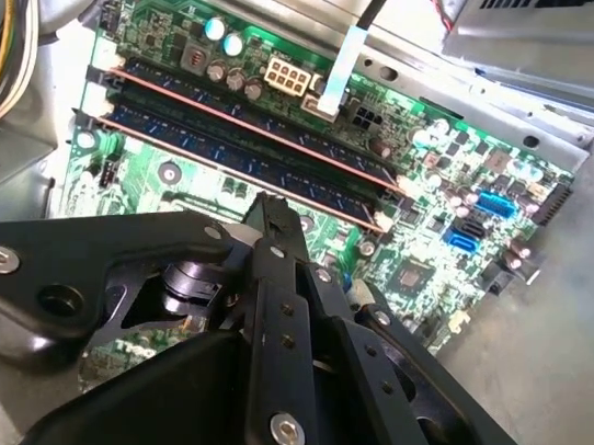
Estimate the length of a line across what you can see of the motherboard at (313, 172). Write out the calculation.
Physical size ≈ 24.2 cm
Edge pixels: (86, 88), (535, 254)
Size in pixels = sqrt((535 - 86)^2 + (254 - 88)^2) = 479 px
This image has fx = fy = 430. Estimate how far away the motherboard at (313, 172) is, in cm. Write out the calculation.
Depth = focal length * physical size / size in pixels = 430 * 24.2 / 479 = 21.7 cm
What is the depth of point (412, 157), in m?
0.216
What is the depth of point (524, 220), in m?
0.232
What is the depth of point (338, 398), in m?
0.084
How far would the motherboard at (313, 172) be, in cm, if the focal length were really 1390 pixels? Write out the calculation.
Depth = focal length * physical size / size in pixels = 1390 * 24.2 / 479 = 70.2 cm
